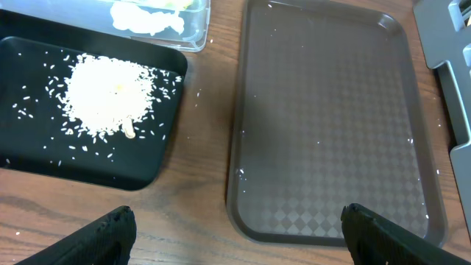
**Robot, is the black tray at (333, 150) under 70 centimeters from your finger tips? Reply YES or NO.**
YES.

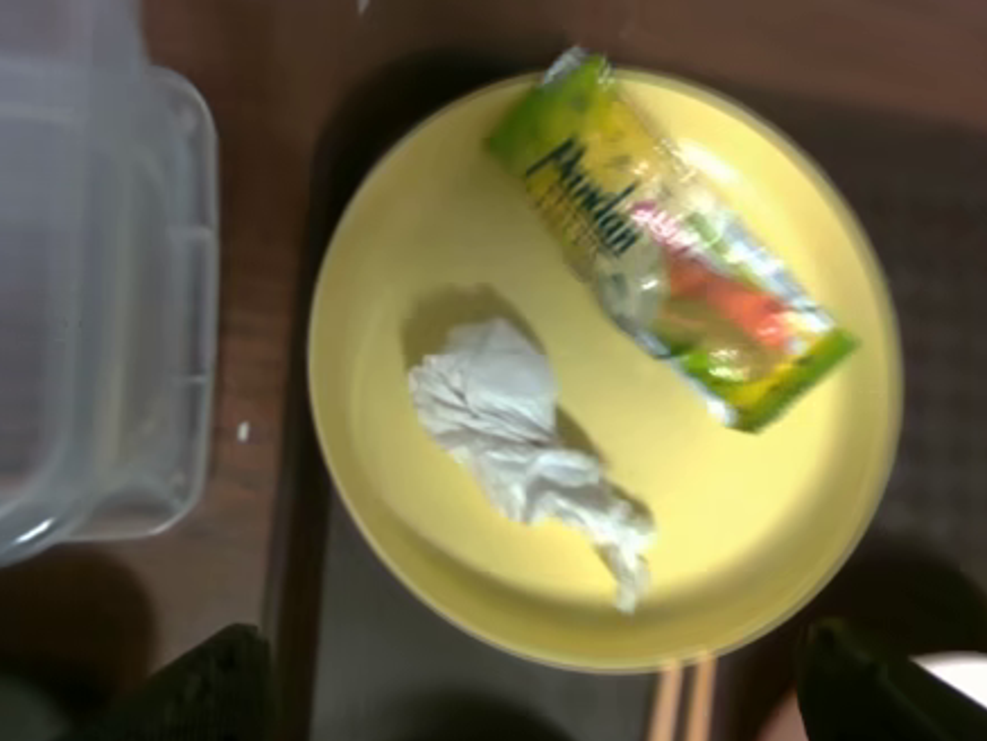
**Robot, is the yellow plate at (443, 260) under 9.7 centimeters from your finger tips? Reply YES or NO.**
NO.

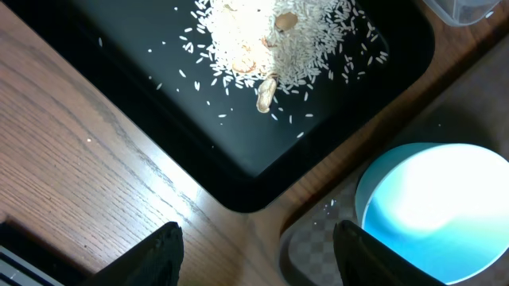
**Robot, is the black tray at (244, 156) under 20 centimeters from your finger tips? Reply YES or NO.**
YES.

